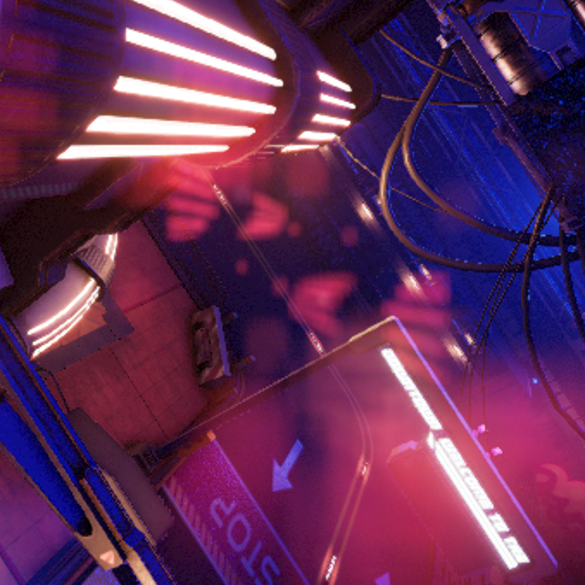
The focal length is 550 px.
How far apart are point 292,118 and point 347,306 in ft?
93.9

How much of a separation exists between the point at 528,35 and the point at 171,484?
12.5 m

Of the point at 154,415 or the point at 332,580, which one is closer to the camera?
the point at 154,415

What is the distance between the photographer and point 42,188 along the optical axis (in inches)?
165

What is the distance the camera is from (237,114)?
2.40 meters

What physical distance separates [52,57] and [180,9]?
784mm

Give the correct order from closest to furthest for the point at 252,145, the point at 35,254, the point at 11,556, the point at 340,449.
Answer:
the point at 252,145 → the point at 35,254 → the point at 11,556 → the point at 340,449

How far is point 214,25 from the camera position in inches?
78.5

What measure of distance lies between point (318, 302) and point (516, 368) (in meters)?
11.3

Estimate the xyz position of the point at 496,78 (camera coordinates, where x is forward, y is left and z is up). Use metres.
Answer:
(9.31, -3.51, 3.71)

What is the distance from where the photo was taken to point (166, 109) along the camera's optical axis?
1.87 meters

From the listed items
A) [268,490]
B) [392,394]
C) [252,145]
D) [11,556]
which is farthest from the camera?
[392,394]

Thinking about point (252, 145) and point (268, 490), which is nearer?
point (252, 145)

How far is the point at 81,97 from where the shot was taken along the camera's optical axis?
1277 mm

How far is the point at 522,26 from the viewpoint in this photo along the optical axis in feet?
29.6

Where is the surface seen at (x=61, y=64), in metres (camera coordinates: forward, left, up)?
(1.15, 0.50, 0.49)

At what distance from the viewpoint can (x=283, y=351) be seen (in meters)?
22.3

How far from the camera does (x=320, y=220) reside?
31553mm

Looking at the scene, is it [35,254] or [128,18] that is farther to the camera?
[35,254]

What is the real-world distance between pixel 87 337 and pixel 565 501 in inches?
1235

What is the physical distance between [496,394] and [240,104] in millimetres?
34271

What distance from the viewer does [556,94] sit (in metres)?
8.87

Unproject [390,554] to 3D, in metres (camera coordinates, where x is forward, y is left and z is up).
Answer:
(21.20, -3.62, -9.60)
